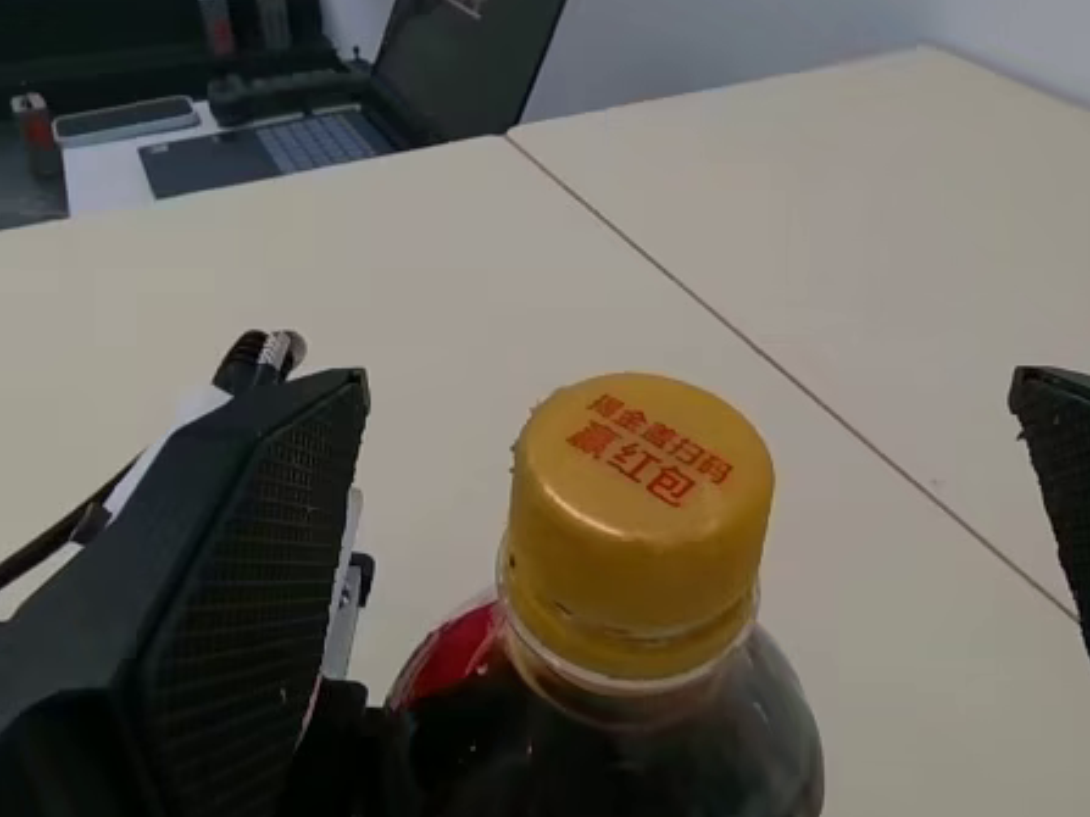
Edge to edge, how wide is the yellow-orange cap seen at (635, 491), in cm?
My estimate is 2.5 centimeters.

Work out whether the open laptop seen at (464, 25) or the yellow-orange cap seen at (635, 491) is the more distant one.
My answer is the open laptop.

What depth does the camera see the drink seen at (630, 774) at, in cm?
About 10.2 centimeters.

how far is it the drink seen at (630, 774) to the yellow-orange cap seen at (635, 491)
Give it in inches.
~1.3 inches

